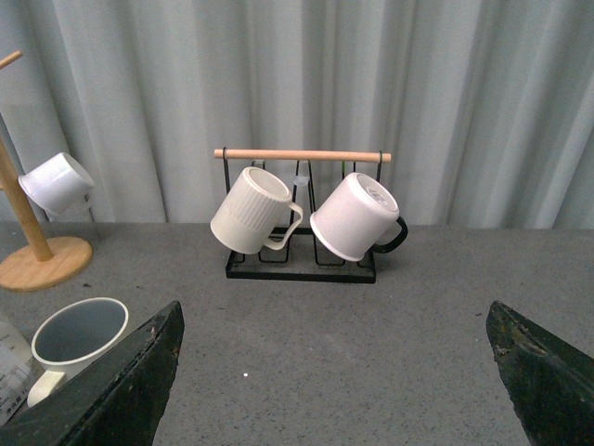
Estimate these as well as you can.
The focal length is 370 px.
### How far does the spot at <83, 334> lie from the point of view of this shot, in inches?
Somewhere near 14.9 inches.

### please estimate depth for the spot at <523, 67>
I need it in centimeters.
I'd say 56.3 centimeters.

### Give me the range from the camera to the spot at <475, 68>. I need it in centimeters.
Depth: 57.7 centimeters.

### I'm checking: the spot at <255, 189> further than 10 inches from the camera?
Yes.

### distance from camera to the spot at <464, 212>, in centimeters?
Close to 72.1 centimeters.

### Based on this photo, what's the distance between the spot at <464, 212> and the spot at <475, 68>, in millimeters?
It's about 268 millimeters.

